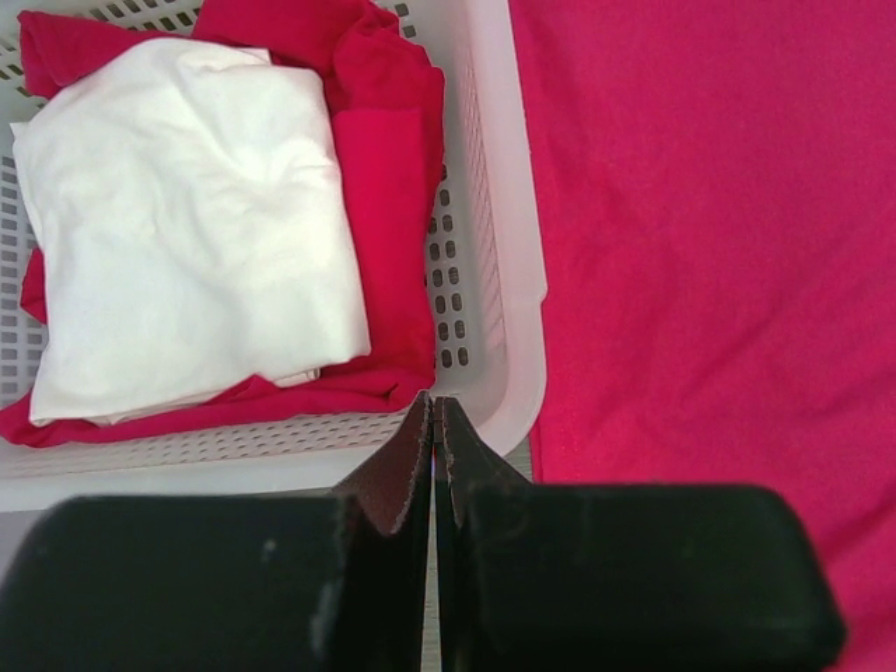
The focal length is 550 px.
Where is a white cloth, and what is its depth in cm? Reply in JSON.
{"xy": [182, 178], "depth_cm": 28.2}
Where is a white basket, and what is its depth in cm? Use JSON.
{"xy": [490, 195], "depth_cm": 21.8}
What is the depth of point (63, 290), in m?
0.315
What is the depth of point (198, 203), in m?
0.280
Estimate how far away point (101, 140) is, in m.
0.294
